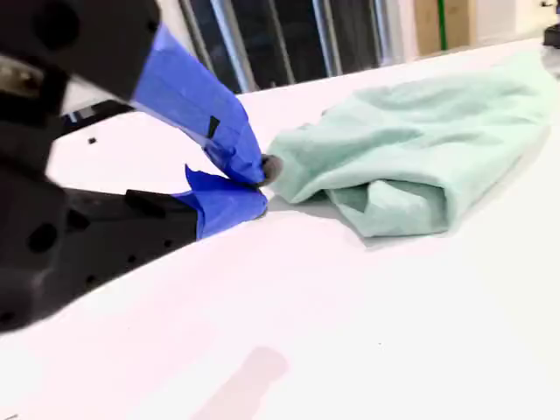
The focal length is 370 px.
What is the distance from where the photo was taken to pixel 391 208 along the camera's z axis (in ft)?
0.549

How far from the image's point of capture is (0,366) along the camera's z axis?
0.545 feet

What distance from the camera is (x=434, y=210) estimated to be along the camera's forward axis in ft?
0.552
